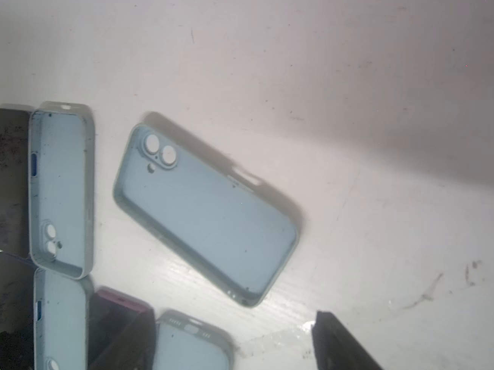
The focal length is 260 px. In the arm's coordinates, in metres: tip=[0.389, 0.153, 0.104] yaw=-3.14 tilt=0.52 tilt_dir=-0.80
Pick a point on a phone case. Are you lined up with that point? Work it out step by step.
Phone case: at (230, 234)
Where the gripper would land: (277, 240)
Error right in the image ≈ -0.036 m
Error up in the image ≈ 0.000 m
Image right, in the arm's axes = (cos(yaw), sin(yaw)) = (cos(-3.14), sin(-3.14)) = (-1.000, -0.002)
Image up, in the arm's axes = (-sin(yaw), cos(yaw)) = (0.002, -1.000)
Move = error right × image right + error up × image up = -0.036 × (-1.000, -0.002) + 0.000 × (0.002, -1.000) = (0.036, 0.000) m
Goal = tip + move = (0.389, 0.153) + (0.036, 0.000) = (0.425, 0.153) m
Distance to move = √(0.036² + 0.000²) = 0.036 m
Lined up (within 0.02 m)? 0.036 ≥ 0.02, so no
